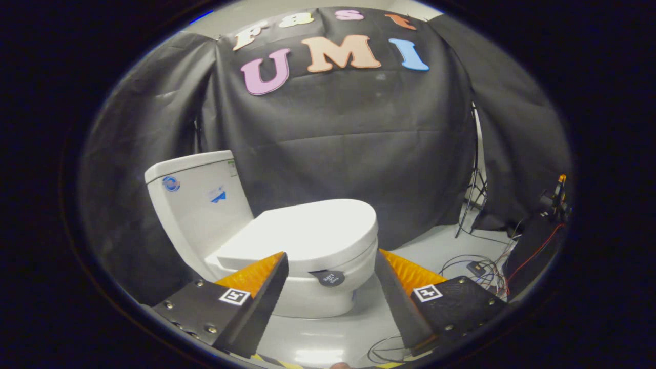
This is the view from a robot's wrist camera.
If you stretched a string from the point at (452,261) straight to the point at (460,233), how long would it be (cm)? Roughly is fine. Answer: 31
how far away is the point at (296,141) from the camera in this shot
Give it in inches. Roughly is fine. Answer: 29
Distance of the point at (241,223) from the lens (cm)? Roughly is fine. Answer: 53
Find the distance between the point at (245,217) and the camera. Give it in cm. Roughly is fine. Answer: 57
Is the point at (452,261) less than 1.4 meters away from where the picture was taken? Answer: Yes
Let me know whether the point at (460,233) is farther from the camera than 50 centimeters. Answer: Yes
